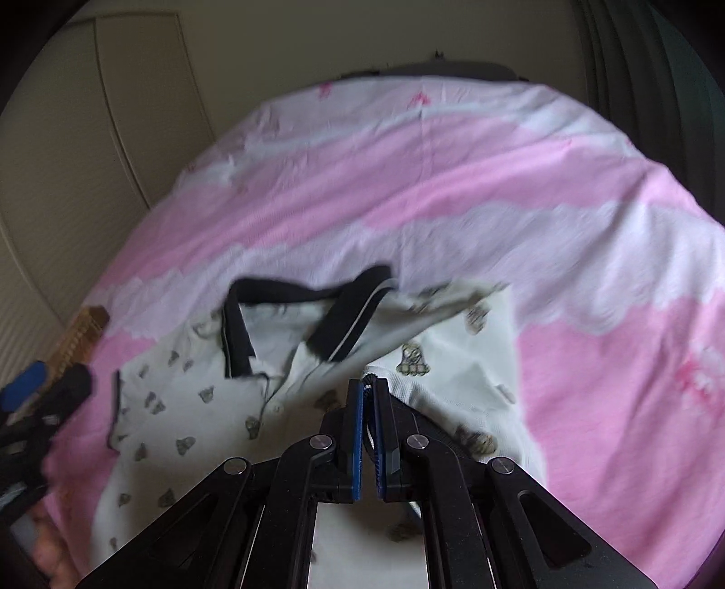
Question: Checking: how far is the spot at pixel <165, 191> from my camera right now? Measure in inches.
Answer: It's 52.2 in away.

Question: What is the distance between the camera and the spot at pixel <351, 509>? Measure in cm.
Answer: Close to 13.7 cm.

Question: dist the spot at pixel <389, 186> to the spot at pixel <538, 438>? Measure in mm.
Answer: I get 287 mm.

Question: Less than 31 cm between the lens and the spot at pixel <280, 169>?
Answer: no

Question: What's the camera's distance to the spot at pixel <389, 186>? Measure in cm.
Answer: It's roughly 30.0 cm from the lens.

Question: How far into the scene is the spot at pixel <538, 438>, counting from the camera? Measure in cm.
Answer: Around 13.4 cm.

